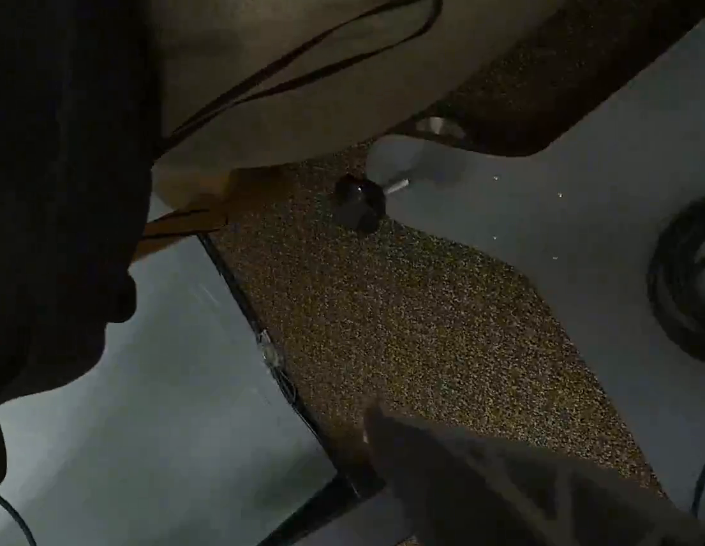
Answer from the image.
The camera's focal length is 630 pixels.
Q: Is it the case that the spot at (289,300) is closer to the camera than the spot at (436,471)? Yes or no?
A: no
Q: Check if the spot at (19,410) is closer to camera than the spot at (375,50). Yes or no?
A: no
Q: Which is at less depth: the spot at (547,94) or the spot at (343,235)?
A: the spot at (547,94)
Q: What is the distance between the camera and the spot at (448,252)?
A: around 78.3 centimeters
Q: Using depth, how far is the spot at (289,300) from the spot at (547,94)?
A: around 60.0 centimeters
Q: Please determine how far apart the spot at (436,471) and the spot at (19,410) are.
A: around 105.8 centimeters
